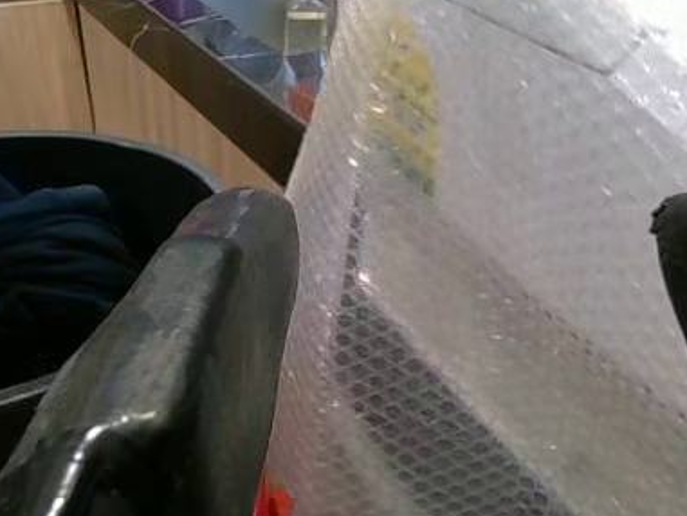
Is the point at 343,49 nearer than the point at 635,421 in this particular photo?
No

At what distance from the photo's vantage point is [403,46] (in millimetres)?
299

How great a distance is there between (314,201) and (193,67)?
46.1 cm

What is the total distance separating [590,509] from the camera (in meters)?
0.287

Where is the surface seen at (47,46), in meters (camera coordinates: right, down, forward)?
(-0.421, -0.303, 1.050)

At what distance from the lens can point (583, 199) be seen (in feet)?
0.791

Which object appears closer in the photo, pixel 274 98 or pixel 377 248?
pixel 377 248

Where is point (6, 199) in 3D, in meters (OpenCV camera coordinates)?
(-0.203, -0.036, 0.450)

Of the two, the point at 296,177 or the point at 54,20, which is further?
the point at 54,20

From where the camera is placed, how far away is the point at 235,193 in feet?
0.294

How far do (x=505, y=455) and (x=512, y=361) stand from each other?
0.049 m

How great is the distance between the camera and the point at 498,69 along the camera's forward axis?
25.8cm

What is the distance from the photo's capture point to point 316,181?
0.350 meters

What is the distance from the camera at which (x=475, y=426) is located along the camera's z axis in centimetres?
33.3

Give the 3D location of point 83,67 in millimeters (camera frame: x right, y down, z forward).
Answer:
(-374, -276, 1063)

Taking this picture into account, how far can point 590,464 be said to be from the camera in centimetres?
27.8

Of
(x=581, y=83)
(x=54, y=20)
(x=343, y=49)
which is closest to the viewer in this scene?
(x=581, y=83)

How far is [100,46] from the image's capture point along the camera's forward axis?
93.9cm

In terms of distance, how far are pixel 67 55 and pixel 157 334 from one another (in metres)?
1.104

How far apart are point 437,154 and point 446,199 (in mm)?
19

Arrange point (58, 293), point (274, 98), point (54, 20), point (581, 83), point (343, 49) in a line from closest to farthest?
point (581, 83) < point (343, 49) < point (58, 293) < point (274, 98) < point (54, 20)

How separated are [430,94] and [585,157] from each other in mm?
82

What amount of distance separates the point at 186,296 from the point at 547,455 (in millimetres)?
264
